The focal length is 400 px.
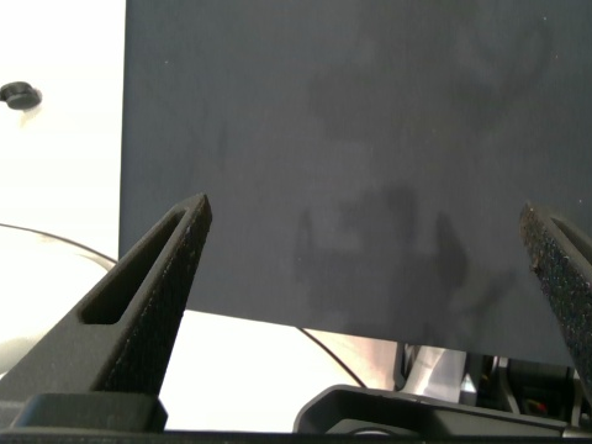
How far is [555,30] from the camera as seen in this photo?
0.266 metres

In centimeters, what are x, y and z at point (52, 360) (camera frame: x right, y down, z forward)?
(-4.2, 2.4, 7.3)

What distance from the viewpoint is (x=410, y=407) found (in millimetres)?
354

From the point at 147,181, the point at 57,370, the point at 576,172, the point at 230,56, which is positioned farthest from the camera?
the point at 147,181

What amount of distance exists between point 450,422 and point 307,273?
7.39 inches

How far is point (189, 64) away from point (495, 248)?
0.282m

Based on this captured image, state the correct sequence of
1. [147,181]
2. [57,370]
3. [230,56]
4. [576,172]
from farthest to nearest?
1. [147,181]
2. [230,56]
3. [576,172]
4. [57,370]

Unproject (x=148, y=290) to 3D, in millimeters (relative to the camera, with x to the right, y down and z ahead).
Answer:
(-31, 14, 87)

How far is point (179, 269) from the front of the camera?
0.102 m

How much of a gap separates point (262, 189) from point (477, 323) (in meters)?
0.202

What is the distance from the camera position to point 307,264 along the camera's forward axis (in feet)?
1.077

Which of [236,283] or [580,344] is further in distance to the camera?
[236,283]

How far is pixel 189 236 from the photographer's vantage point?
4.28 inches

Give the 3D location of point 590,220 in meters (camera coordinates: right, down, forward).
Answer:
(0.216, -0.001, 0.274)

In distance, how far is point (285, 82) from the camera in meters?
0.315

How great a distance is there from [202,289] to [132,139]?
14.0 cm

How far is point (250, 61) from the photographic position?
12.56 inches

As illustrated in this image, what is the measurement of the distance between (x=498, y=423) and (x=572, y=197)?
8.13 inches

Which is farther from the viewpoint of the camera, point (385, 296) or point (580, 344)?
point (385, 296)

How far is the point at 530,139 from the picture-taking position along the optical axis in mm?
277

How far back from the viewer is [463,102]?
28.6cm

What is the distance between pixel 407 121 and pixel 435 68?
0.142 feet

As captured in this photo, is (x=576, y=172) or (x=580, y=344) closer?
(x=580, y=344)
